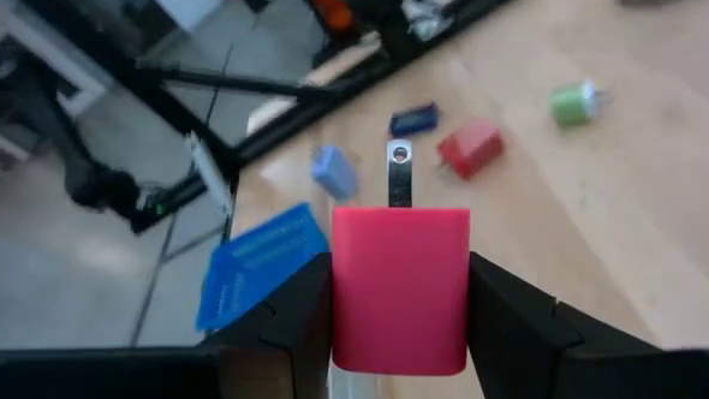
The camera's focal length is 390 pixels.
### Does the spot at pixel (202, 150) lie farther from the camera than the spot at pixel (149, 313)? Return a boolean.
false

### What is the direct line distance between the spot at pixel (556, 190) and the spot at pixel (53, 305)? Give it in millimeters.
3909

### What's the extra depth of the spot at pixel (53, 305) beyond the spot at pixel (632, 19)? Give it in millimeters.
2700

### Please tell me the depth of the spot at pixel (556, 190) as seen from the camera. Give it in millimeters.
347

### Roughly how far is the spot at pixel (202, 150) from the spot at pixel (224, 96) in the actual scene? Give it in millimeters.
3284

